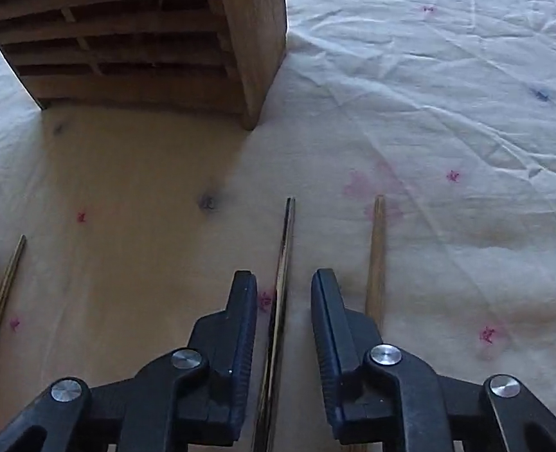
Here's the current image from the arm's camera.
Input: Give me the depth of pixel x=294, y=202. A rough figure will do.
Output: 15 centimeters
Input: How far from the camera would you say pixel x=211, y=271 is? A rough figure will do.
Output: 14 centimeters
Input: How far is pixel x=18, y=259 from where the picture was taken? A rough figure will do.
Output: 15 centimeters
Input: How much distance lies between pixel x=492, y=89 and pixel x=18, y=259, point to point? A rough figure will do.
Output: 23 centimeters
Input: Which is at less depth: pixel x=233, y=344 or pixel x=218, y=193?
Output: Pixel x=233, y=344
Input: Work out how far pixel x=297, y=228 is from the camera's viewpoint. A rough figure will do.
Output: 14 centimeters
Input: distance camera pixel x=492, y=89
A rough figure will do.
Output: 16 centimeters
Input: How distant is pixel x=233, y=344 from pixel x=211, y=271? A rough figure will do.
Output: 5 centimeters
